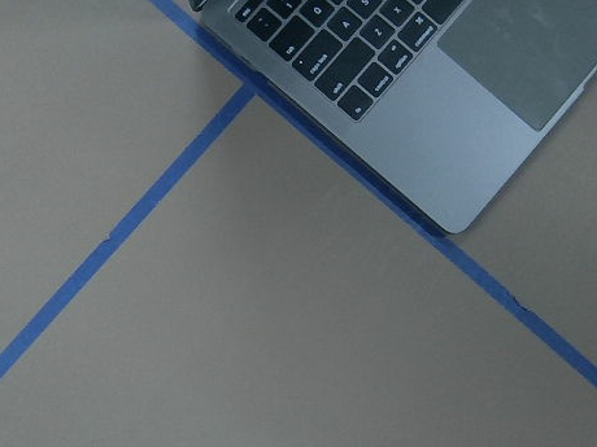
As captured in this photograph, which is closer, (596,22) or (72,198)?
(72,198)

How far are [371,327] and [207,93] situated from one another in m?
0.177

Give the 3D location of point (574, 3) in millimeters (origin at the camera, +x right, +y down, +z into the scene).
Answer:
(175, -140, 399)

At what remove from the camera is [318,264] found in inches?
14.59

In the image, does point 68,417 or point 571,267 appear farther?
point 571,267

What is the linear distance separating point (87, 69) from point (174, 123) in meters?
0.064

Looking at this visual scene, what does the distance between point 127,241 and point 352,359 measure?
0.507 ft

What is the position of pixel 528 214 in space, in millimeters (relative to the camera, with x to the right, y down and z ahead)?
(143, -5, 385)

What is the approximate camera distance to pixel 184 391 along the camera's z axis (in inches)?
13.98

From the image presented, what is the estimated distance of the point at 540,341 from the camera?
1.237 feet

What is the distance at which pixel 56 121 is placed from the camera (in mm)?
366

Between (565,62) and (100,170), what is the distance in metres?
0.298

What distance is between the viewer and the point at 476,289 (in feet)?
1.238

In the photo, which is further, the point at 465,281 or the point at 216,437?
the point at 465,281

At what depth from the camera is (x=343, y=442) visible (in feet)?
1.181

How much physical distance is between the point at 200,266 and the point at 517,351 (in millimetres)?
202

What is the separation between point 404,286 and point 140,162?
0.179 metres

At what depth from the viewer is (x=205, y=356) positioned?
1.176 feet

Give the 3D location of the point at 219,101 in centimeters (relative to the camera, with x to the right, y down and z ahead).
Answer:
(-4.9, -7.6, 37.7)

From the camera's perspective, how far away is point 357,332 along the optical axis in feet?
1.207

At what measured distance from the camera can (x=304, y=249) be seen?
371 mm
